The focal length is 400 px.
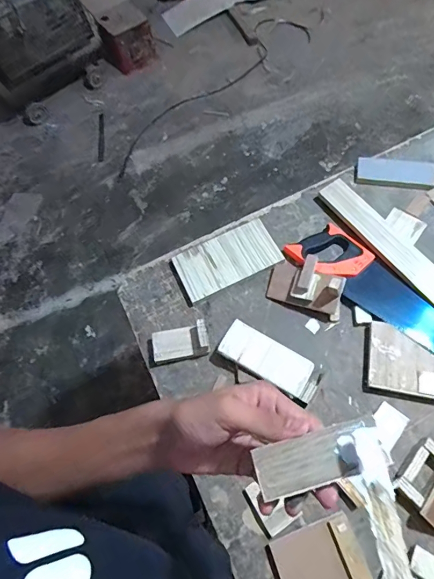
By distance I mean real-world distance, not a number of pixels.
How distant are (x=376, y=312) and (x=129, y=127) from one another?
191.2cm

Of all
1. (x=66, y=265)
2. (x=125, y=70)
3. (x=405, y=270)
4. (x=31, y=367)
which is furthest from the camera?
(x=125, y=70)

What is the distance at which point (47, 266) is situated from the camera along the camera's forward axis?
197.9cm

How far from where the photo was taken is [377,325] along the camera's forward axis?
741 millimetres

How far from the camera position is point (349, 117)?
6.876 feet

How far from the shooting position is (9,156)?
2367 millimetres

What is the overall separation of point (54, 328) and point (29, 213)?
712 mm

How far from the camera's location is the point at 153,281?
0.854 meters

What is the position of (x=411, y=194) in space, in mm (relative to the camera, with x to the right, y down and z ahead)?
(436, -213, 871)

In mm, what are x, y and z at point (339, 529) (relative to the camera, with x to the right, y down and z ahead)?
(186, 360, 627)

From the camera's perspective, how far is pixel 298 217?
88.5cm

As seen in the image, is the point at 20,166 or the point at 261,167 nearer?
the point at 261,167

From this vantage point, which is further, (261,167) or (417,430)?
(261,167)

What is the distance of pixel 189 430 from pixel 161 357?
0.457 metres

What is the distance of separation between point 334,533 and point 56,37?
2.477 meters

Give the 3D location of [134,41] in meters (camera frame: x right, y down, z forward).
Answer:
(-0.505, -1.524, 2.358)

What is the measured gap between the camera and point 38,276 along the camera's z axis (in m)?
1.977

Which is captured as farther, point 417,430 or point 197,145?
point 197,145

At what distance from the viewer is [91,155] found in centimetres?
220.0

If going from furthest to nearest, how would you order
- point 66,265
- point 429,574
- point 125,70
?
point 125,70, point 66,265, point 429,574

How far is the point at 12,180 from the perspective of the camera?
7.506 feet

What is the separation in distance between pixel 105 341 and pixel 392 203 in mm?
1347

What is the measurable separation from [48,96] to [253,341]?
2298mm
